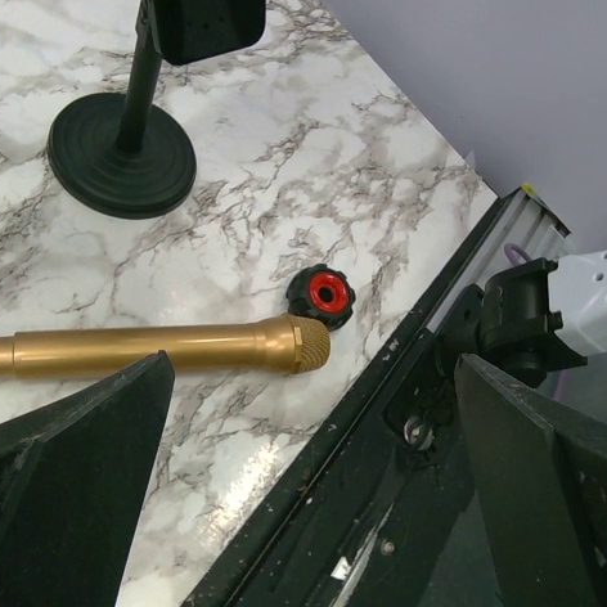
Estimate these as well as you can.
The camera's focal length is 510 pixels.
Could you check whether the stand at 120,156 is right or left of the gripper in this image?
left
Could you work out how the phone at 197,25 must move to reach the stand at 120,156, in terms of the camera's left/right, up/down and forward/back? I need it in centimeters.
left by 9.4 cm; down by 3.4 cm; forward by 12.5 cm
